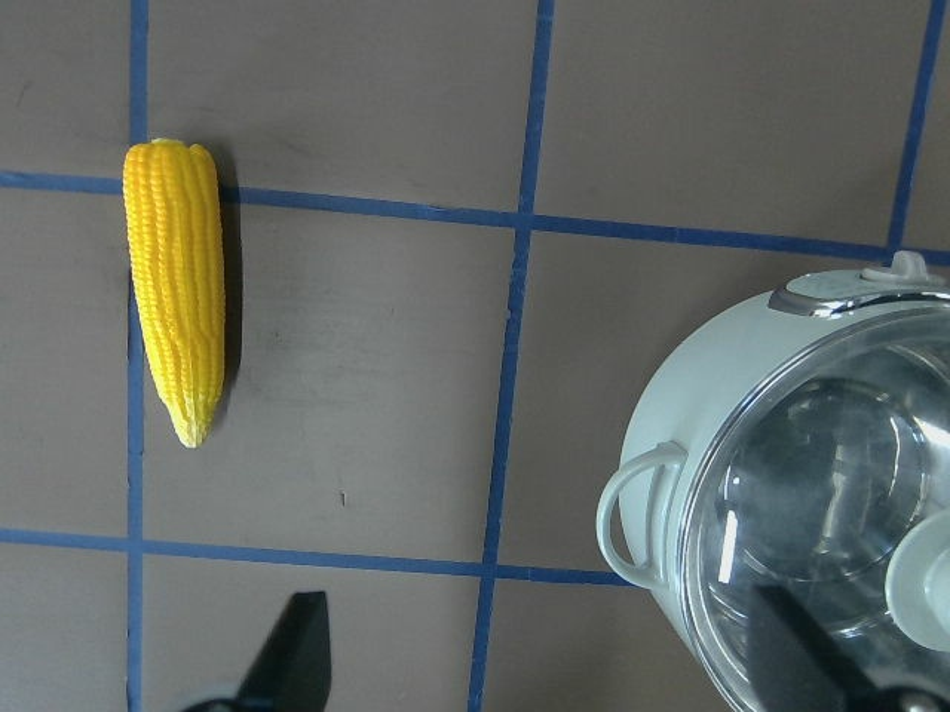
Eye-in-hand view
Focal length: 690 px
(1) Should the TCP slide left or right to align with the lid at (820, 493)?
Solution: Right.
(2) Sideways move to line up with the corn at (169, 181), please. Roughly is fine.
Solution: 19 cm left.
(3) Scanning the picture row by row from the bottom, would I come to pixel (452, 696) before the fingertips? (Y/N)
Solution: Y.
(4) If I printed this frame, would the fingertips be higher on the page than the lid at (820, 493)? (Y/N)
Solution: N.
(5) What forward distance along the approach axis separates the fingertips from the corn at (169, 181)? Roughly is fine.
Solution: About 24 cm.
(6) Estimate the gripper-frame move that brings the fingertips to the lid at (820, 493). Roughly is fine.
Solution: 20 cm right / 5 cm down / 26 cm forward.
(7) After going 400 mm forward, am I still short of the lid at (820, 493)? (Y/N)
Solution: N.
